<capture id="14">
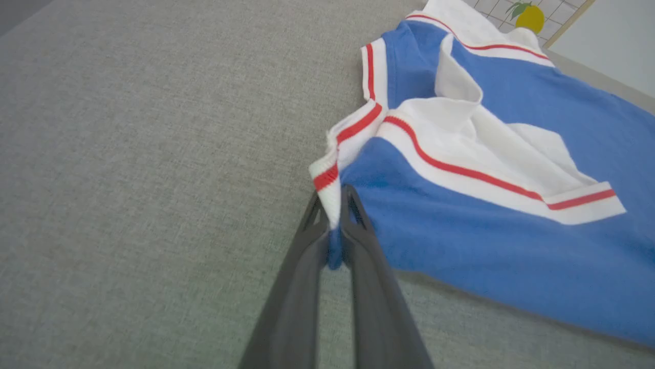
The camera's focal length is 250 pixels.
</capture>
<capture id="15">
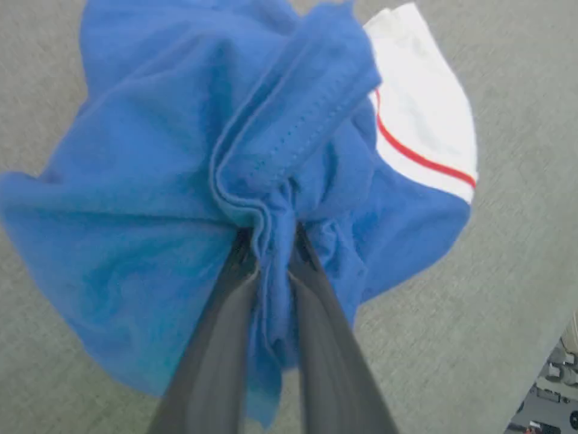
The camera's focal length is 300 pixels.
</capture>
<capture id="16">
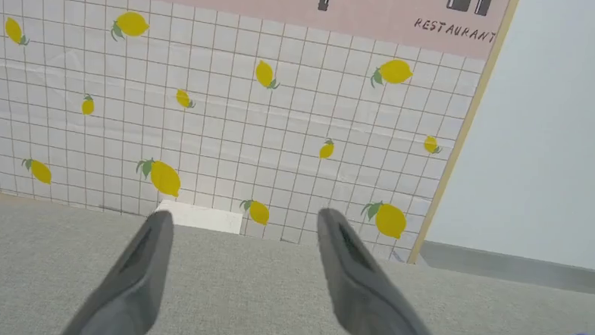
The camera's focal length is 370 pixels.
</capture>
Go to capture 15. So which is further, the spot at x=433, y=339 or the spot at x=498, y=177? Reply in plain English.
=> For the spot at x=433, y=339 versus the spot at x=498, y=177, the deeper object is the spot at x=498, y=177.
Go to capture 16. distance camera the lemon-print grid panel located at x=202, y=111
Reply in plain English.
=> The estimated depth of the lemon-print grid panel located at x=202, y=111 from the camera is 86.8 cm.
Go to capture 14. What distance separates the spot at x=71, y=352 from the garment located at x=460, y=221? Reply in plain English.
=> In the real scene, the spot at x=71, y=352 and the garment located at x=460, y=221 are separated by 20.1 cm, point to point.
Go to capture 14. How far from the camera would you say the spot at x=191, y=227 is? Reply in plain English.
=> Looking through the camera, the spot at x=191, y=227 is about 13.4 cm away.
